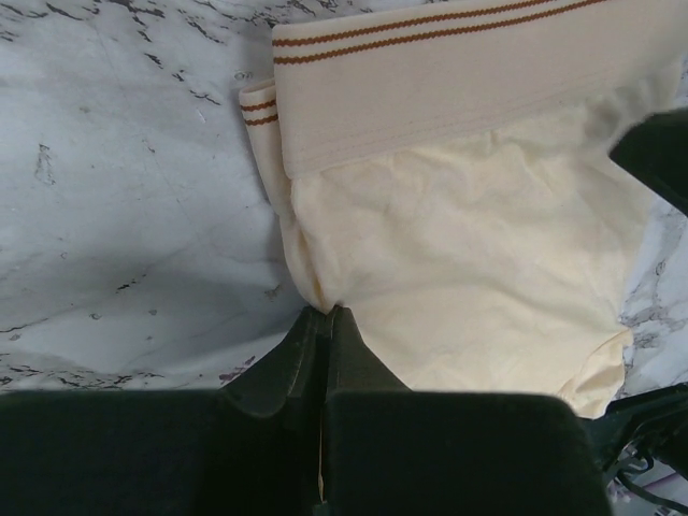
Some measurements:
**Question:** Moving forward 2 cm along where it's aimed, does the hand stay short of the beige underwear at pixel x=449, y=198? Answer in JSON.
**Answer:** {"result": true}

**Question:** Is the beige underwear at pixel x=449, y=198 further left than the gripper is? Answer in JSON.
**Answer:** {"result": false}

